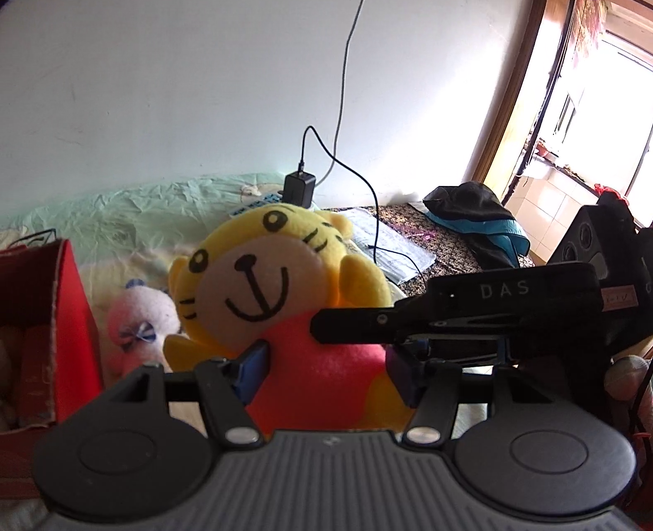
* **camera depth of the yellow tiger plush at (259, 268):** 150mm.
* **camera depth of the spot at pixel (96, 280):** 346mm.
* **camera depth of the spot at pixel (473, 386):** 84mm.
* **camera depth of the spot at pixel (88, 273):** 351mm.
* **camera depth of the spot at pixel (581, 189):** 1683mm.
